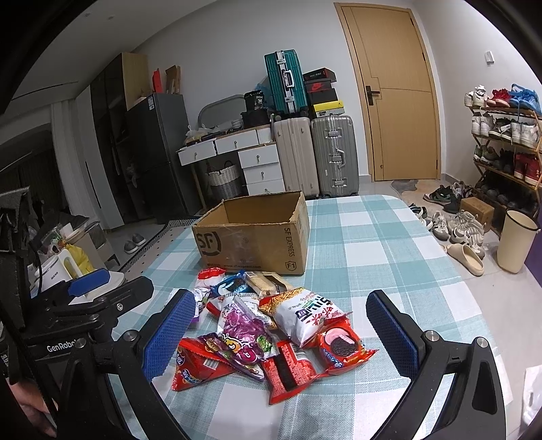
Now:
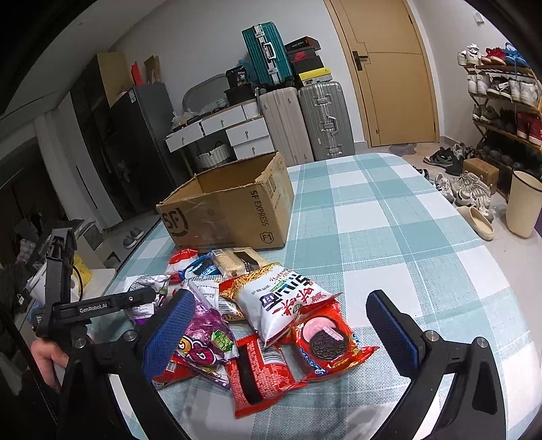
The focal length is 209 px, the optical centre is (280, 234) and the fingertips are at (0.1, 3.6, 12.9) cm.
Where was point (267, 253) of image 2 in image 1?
[290, 278]
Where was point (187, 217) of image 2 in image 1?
[222, 241]
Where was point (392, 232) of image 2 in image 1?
[390, 268]
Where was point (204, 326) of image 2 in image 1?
[251, 332]
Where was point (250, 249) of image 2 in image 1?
[275, 274]
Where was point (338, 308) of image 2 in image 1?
[349, 323]
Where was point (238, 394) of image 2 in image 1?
[277, 383]
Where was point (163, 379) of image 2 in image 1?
[201, 376]
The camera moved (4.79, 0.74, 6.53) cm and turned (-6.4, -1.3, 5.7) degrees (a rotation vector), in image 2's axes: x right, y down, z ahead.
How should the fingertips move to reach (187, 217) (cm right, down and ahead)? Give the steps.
Same point in image 1: (222, 241)
Lens distortion: too large to triangulate
Depth ≈ 29.7 cm
Right of the camera ≈ -14.2 cm
Down from the camera ≈ -2.5 cm
From the fingertips = (right, down, depth) − fingertips = (-14.2, -2.5, 29.7) − (0.1, 3.6, 12.9) = (-14.3, -6.1, 16.8) cm
Would closing now pinch that exact spot? no
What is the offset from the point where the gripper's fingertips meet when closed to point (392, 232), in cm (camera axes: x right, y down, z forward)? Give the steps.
Same point in image 1: (390, 268)
Lens distortion: too large to triangulate
Depth ≈ 26.0 cm
Right of the camera ≈ 15.6 cm
Down from the camera ≈ -0.3 cm
From the fingertips = (right, down, depth) − fingertips = (15.6, -0.3, 26.0) − (0.1, 3.6, 12.9) = (15.5, -3.9, 13.1) cm
Would closing now pinch that exact spot? no
